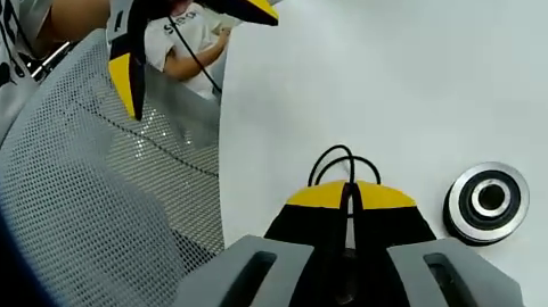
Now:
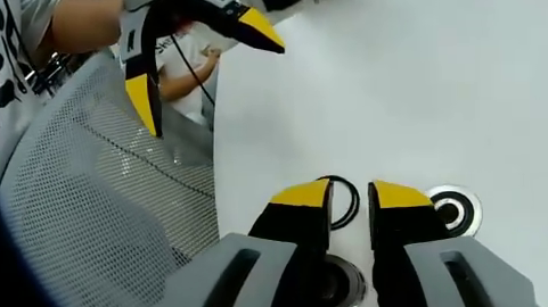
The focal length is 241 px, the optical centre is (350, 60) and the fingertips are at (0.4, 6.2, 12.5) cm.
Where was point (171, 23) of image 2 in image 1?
[167, 4]
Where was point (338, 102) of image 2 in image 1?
[354, 76]
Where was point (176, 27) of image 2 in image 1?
[171, 8]
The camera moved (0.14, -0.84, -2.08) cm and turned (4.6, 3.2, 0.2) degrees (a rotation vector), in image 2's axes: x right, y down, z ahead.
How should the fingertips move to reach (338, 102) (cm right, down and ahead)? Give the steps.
In image 1: (354, 76)
Lens distortion: small
Corrected for the turn = (354, 76) rotated by (-4.6, -3.2, -0.2) degrees = (341, 96)
Shift in y = 96 - 102 = -6 px, too small to triangulate
Depth: about 24.3 cm
Right of the camera = (x - centre x) * depth / focal length = (338 - 350) * 24.3 / 241 = -1.2 cm
Down from the camera = (y - centre y) * depth / focal length = (102 - 60) * 24.3 / 241 = 4.2 cm
From the fingertips = (right, down, depth) - fingertips = (-1.2, 4.2, 24.3) - (0.4, 6.2, 12.5) = (-1.6, -2.0, 11.8) cm
Between the fingers? no
